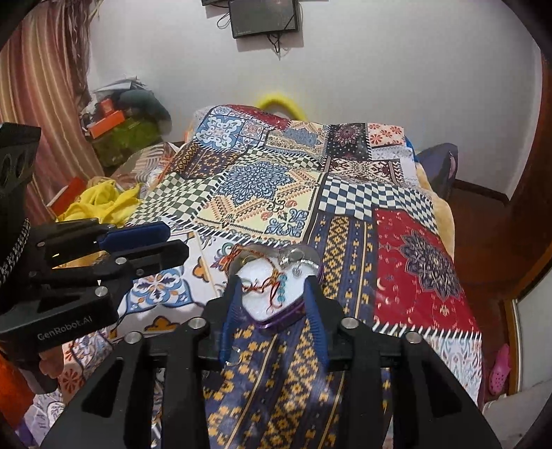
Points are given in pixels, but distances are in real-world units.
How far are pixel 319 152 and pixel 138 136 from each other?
1.457m

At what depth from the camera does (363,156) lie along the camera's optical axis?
0.593m

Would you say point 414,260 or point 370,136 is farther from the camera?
point 370,136

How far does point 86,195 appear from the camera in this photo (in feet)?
1.687

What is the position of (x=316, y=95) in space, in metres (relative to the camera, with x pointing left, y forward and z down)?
(-0.258, 1.168, -0.808)

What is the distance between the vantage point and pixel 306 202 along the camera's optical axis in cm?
32.2

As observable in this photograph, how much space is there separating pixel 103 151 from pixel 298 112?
5.024 ft

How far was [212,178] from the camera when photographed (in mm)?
385

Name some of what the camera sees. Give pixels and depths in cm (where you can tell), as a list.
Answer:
- patchwork bedspread (270, 193): 33.9 cm
- red-and-orange thread bracelet (266, 283)

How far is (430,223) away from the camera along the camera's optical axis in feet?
1.102

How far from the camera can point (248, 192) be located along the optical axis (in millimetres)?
353

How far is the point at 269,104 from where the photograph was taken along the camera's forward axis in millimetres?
1250

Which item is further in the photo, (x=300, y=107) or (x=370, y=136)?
(x=300, y=107)

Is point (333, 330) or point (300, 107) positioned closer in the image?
point (333, 330)

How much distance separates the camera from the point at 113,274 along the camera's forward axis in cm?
8.7

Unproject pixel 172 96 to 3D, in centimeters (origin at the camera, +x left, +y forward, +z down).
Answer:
(79.9, 133.3, -100.6)

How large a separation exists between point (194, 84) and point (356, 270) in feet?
5.316

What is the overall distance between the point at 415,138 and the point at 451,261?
129.1 cm
